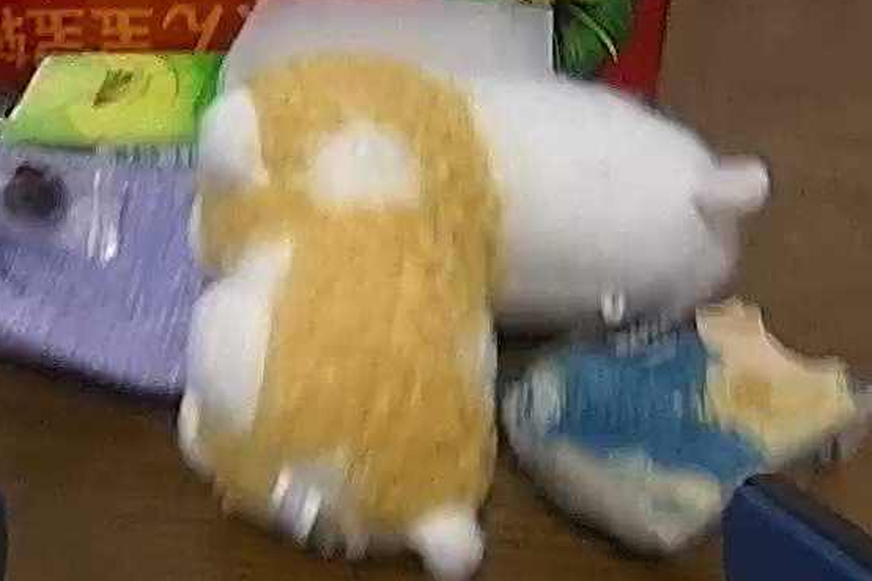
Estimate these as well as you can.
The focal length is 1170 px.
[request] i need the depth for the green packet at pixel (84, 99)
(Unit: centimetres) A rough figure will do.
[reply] I'd estimate 33 centimetres.
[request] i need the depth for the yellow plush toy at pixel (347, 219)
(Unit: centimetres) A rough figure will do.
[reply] I'd estimate 21 centimetres.
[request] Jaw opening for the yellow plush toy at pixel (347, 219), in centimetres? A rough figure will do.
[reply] That'd be about 5 centimetres.
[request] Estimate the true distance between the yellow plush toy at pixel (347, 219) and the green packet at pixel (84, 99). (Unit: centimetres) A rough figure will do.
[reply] ~15 centimetres
